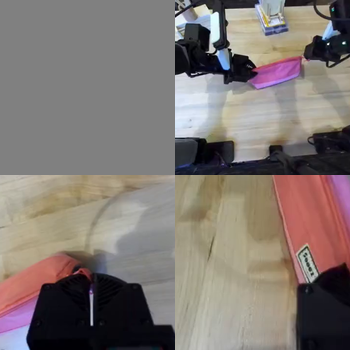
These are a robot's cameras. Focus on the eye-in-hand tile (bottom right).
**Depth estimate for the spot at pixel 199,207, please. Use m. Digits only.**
0.337

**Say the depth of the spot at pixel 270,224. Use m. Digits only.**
0.315

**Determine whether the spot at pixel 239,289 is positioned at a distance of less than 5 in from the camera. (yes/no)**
No.

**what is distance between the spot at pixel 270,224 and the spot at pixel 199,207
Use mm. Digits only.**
91

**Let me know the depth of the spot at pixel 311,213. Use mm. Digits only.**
223

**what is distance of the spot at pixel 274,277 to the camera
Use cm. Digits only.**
28.9

